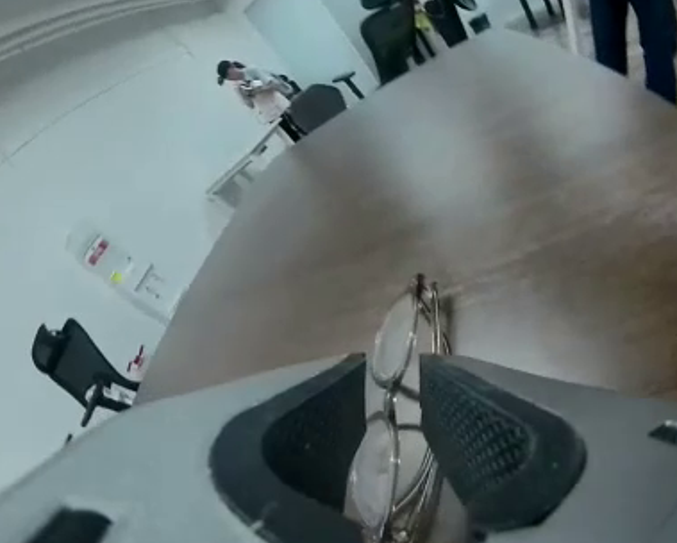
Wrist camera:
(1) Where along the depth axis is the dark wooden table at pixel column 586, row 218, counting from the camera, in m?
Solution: ~0.12 m
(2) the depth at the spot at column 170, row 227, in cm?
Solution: ~222 cm
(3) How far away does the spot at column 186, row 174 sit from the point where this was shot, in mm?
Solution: ~2400 mm
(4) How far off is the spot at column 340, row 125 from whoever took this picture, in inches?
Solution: ~24 in
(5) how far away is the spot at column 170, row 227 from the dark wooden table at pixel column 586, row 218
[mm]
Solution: ~2666 mm
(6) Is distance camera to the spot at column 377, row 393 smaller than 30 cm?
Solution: yes
